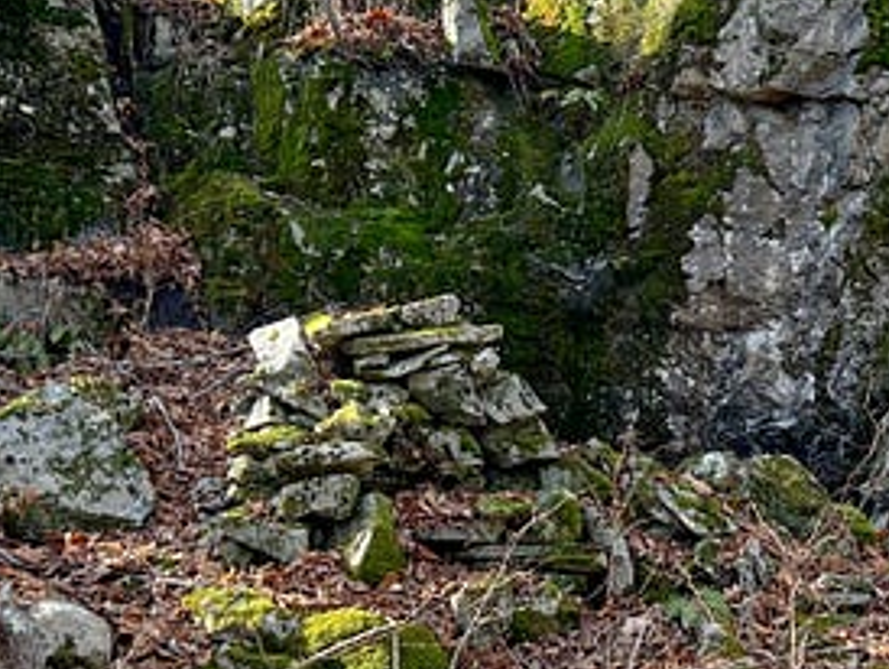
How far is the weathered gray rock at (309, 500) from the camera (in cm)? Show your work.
Edges: (269, 499), (359, 499)
Physical size ≈ 35.0 cm
Size in the image = 359 - 269 = 90 px
Focal length ≈ 1220 px
Distance = focal length · physical size / size in the image = 1220 · 35.0 / 90 = 474.4 cm
